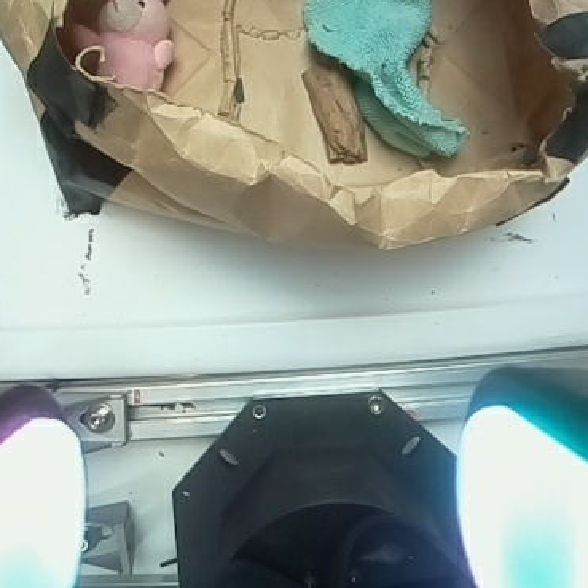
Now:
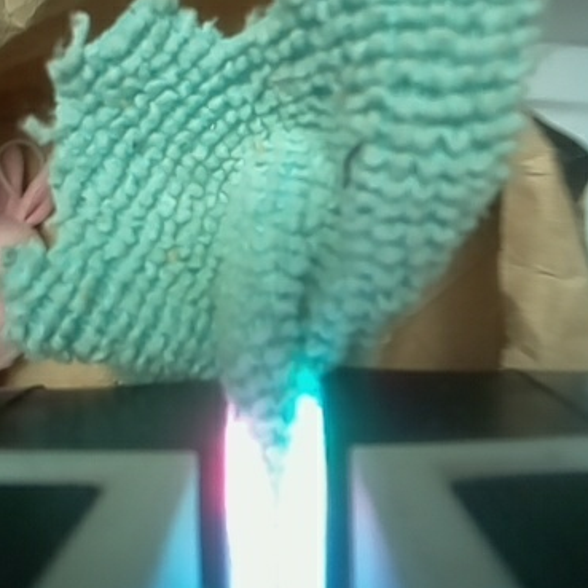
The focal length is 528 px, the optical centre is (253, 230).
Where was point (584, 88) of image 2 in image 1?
out of view
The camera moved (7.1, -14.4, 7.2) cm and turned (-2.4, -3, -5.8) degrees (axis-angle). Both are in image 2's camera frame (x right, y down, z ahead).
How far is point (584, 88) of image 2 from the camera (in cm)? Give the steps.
Match in image 1: out of view, so can't triangulate
Estimated depth ≈ 20.2 cm
